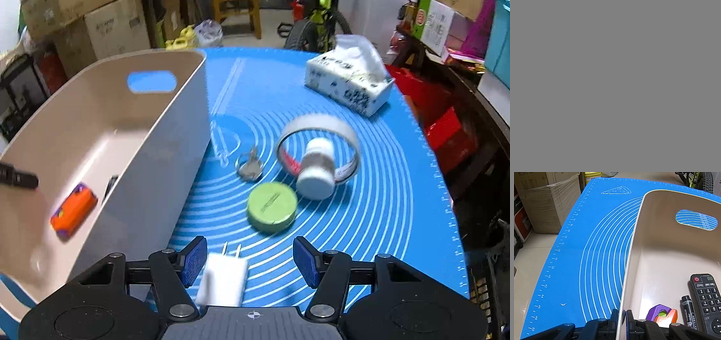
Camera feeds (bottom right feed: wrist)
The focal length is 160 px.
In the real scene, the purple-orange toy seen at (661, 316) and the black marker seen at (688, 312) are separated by 5.0 centimetres, point to point.
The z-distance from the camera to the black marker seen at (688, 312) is 20.5 centimetres.
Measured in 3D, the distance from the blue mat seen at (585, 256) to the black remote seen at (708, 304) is 23.0 centimetres.
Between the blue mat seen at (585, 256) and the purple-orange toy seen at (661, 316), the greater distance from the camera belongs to the blue mat.
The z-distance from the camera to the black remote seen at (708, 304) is 20.2 centimetres.
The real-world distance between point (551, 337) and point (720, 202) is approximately 60.0 centimetres.
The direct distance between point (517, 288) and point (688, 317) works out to 87.0 centimetres.
